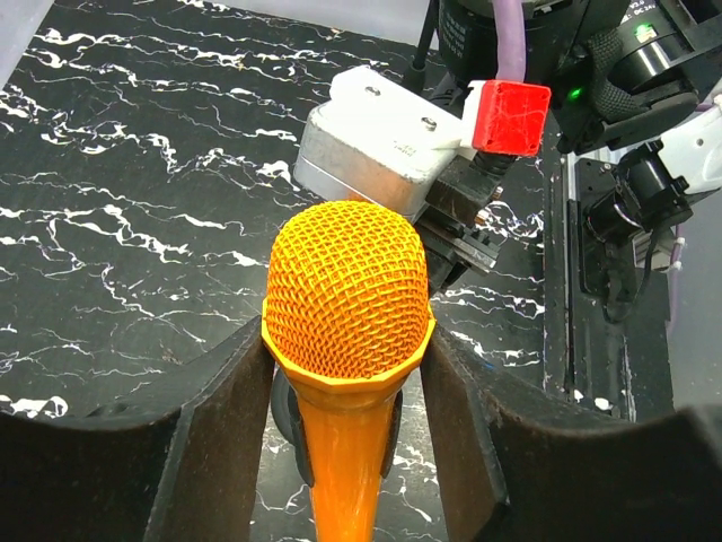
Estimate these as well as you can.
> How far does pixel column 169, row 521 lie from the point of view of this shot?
4.5 centimetres
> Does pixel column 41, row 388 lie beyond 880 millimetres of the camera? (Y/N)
N
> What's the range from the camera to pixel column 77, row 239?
48.9 centimetres
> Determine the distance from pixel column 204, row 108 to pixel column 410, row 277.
54.7 centimetres
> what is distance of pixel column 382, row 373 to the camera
11.3 centimetres
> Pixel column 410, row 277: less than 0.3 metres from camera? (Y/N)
Y
